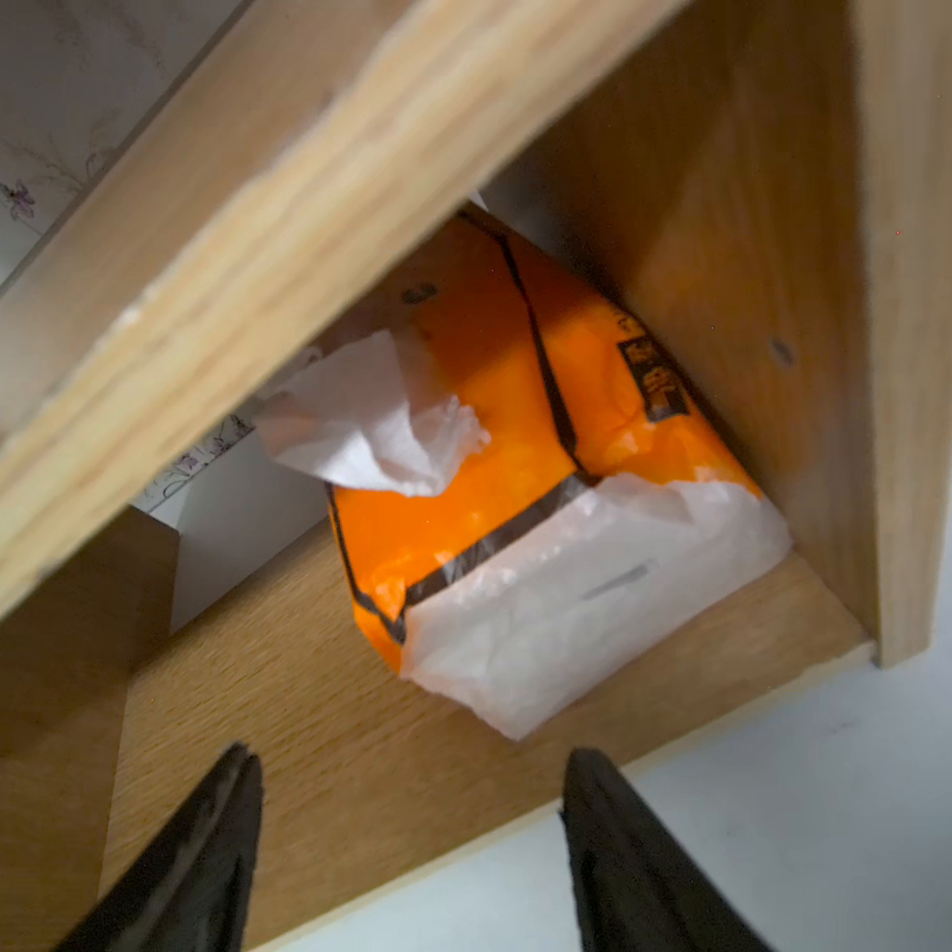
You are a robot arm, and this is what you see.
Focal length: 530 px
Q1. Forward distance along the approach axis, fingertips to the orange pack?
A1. 56 mm ahead.

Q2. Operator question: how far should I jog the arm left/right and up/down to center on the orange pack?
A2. Roughly 38 mm right and 50 mm up.

